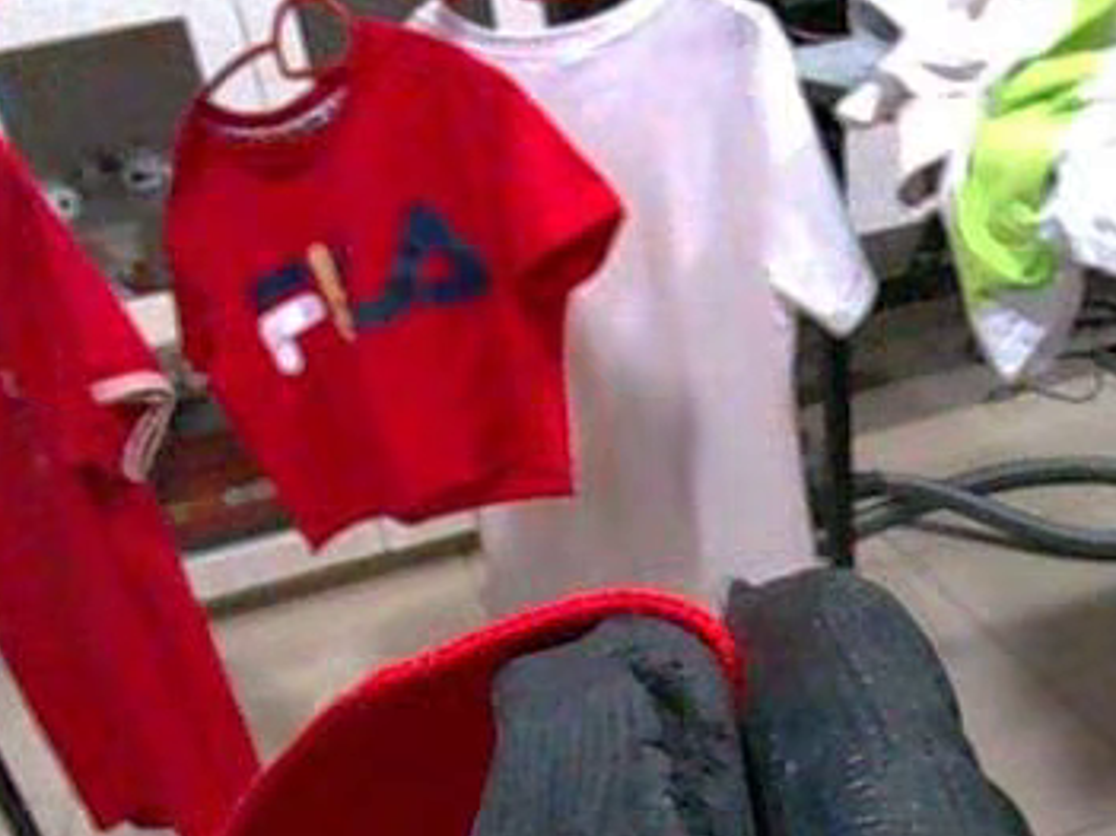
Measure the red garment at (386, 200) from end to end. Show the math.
Physical span ~ 34.7 cm
Edge pixels: (352, 31), (451, 511)
Span in pixels = sqrt((451 - 352)**2 + (511 - 31)**2) = 490 px
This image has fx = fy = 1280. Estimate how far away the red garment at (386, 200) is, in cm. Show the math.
Depth = focal length * physical span / span in pixels = 1280 * 34.7 / 490 = 90.6 cm
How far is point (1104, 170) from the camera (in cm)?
64.5
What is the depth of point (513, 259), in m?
0.878
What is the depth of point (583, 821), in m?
0.065
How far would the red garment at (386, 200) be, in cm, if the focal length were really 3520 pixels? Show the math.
Depth = focal length * physical span / span in pixels = 3520 * 34.7 / 490 = 249.3 cm
